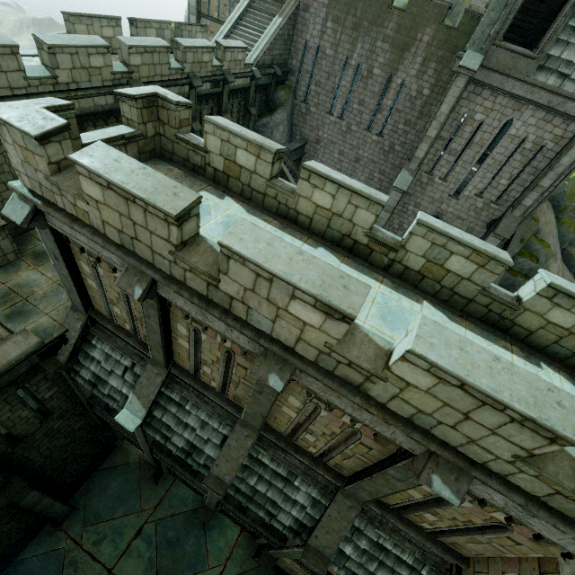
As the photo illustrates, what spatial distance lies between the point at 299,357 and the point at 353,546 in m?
7.02

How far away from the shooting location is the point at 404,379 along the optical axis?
4105 millimetres

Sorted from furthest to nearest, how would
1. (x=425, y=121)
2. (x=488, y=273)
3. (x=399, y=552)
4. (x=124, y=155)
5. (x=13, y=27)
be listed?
(x=13, y=27)
(x=425, y=121)
(x=399, y=552)
(x=488, y=273)
(x=124, y=155)

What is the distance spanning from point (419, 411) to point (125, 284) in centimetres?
562

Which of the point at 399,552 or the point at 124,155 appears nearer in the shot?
the point at 124,155

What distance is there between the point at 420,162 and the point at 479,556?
18381 millimetres

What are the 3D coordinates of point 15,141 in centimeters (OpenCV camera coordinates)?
(-499, -268, 528)

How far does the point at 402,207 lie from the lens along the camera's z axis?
800 inches

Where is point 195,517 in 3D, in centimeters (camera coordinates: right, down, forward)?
(-464, 1157, 1449)

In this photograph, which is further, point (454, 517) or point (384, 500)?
point (384, 500)

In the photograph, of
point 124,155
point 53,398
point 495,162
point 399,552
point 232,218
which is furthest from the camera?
point 495,162

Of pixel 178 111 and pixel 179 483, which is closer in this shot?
pixel 178 111

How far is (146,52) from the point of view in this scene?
11.7m

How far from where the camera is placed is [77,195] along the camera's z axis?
5293 mm

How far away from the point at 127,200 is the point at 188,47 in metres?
12.9

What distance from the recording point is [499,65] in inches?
557

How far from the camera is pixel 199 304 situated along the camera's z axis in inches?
205

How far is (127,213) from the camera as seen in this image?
491 centimetres

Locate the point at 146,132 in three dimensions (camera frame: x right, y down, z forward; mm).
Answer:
(-3689, -4066, 7543)

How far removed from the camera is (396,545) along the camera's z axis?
7.80m

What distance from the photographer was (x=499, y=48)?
13836 millimetres

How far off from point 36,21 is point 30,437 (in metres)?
97.8

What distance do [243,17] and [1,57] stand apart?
16557 millimetres
